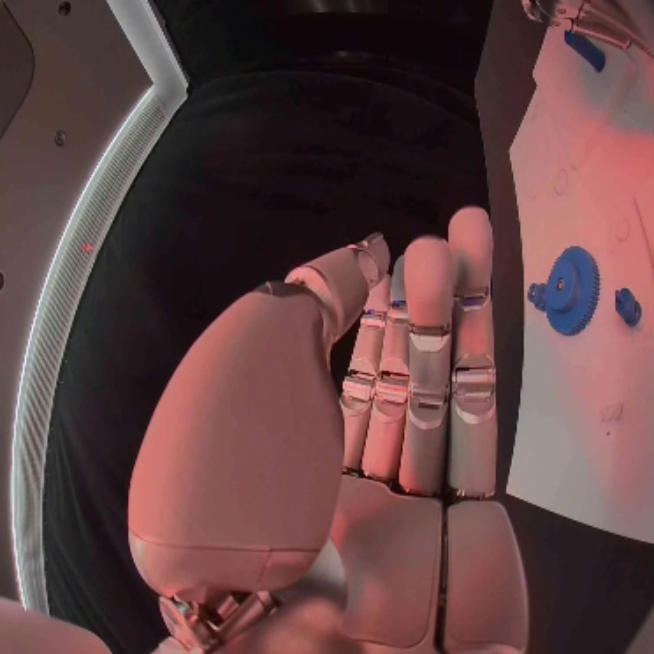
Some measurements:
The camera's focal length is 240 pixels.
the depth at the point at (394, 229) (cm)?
67.4 centimeters.
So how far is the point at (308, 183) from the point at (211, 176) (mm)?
413 millimeters.
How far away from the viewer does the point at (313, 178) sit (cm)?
74.7 centimeters.
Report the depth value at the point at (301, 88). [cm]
86.8 centimeters.
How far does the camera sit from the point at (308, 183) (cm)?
74.4 centimeters.
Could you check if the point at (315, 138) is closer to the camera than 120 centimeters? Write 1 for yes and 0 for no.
1
